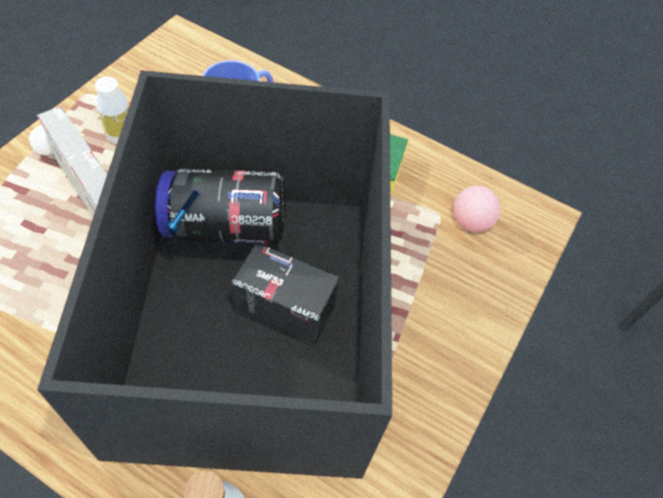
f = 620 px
Is the jar @ (222, 205) further away from the camera than the ball @ (476, 209)?
Answer: No
Distance of point (222, 163) from the lens? Measure in inches. No need to be exact. Use a full sentence.
Answer: From where the picture was taken, point (222, 163) is about 34 in away.
From this vantage point, how far off is the box @ (284, 294)? Measure in inches. No need to be exact. Use a full sentence.
Answer: The distance from the camera to the box @ (284, 294) is 29 in.
Depth of the bolt @ (182, 212) from the viewer? Measure in inches. No need to be exact. Use a full sentence.
Answer: The bolt @ (182, 212) has a depth from the camera of 28 in.
Along the viewing direction, how far away is point (286, 73)? Measure in inches. No need to be exact. Use a full sentence.
Answer: The distance from the camera to point (286, 73) is 43 in.
What's the as-the-crow-flies distance from point (286, 73) to the jar @ (222, 205)? Measure in inches. No need to be exact. Tell me briefly.
Answer: Straight-line distance, point (286, 73) to the jar @ (222, 205): 17 in.
